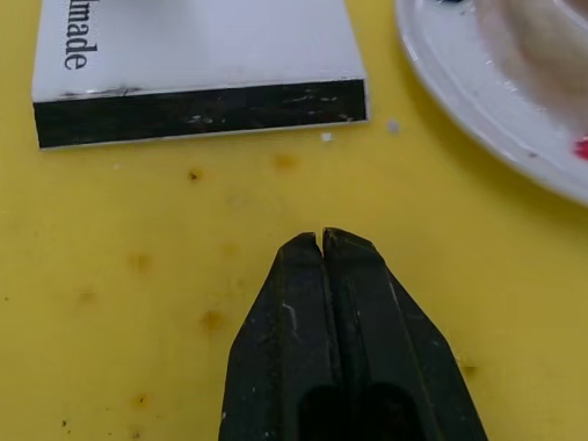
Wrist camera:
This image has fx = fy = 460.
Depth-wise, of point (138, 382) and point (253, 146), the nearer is point (138, 382).
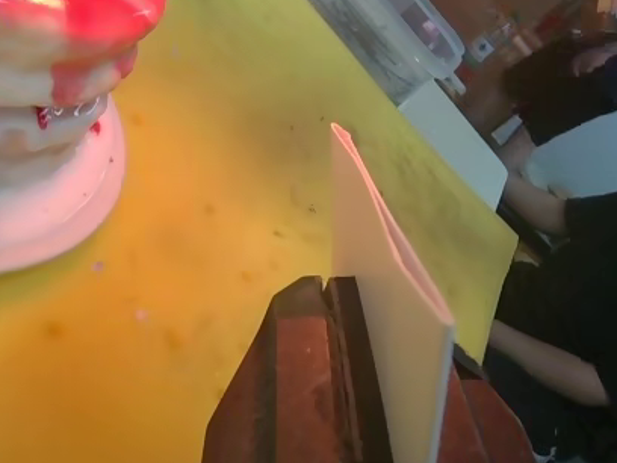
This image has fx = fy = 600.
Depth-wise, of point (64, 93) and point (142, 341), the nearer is point (64, 93).
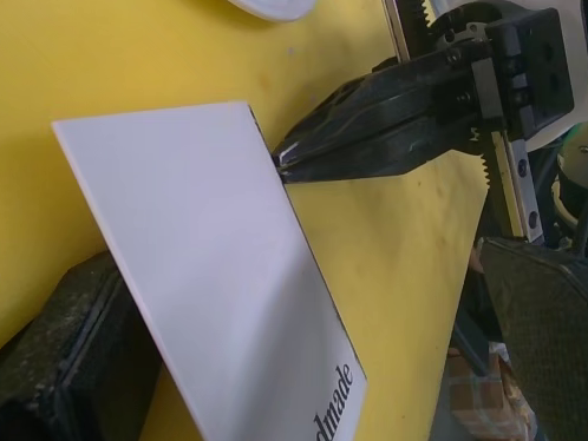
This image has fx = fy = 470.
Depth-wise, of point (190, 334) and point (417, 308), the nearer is point (190, 334).
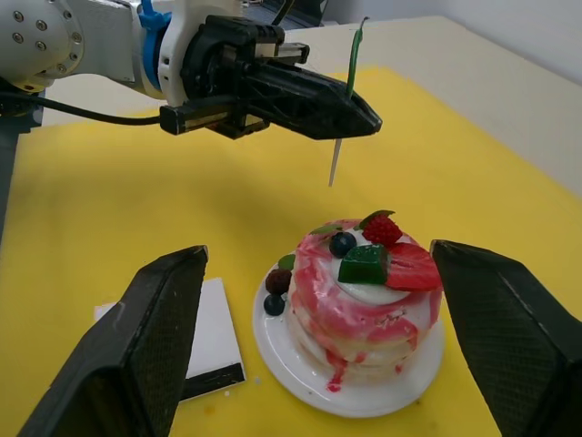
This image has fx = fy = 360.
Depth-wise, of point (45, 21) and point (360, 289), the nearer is point (360, 289).
